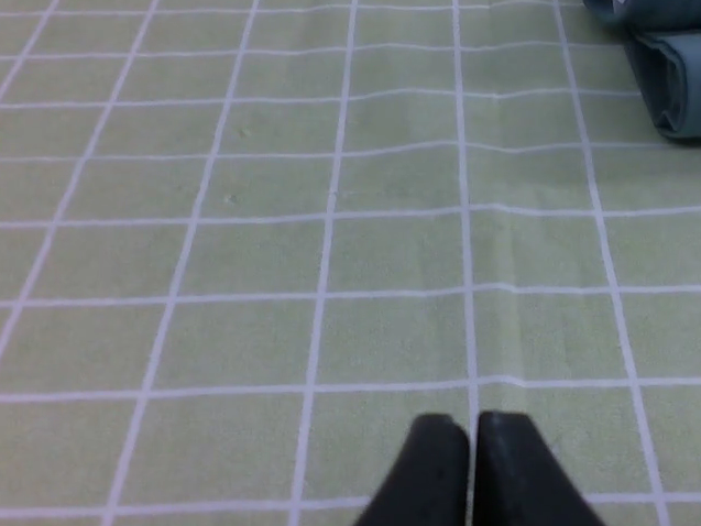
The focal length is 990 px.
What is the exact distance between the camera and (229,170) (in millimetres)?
374

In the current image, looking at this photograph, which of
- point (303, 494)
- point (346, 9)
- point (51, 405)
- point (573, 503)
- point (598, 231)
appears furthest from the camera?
point (346, 9)

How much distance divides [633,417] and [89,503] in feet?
0.481

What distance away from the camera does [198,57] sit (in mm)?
437

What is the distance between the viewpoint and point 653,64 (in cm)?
38.9

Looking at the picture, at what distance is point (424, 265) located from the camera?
0.325 metres

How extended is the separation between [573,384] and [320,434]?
0.073 meters

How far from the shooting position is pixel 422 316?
0.308m

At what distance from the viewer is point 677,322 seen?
0.296 meters

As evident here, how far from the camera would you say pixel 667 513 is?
0.248 metres

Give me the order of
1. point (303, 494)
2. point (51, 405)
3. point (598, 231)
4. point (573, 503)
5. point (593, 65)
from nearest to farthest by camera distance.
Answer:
point (573, 503) → point (303, 494) → point (51, 405) → point (598, 231) → point (593, 65)

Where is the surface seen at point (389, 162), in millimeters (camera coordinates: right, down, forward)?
(14, -38, 370)

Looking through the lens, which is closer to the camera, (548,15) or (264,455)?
(264,455)

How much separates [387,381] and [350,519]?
0.154 feet

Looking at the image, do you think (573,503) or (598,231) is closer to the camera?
(573,503)

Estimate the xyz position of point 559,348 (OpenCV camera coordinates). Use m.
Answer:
(0.062, 0.026, 0.293)

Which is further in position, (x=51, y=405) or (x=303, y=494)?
(x=51, y=405)

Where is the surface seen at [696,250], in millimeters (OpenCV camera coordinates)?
(114, -4, 320)

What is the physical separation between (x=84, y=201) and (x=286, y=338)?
105 millimetres

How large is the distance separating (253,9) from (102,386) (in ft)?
0.757

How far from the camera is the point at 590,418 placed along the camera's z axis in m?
0.273

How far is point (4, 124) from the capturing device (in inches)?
16.00

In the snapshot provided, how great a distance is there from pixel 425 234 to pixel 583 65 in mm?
128
